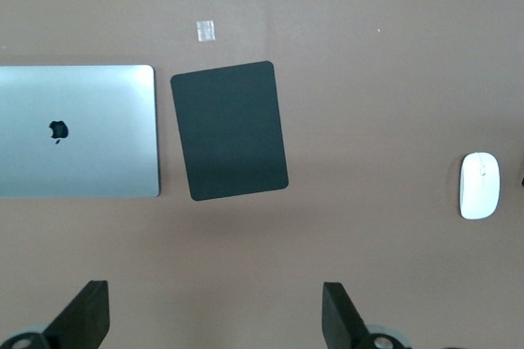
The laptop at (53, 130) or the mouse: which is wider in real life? The laptop.
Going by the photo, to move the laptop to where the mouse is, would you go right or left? Right.
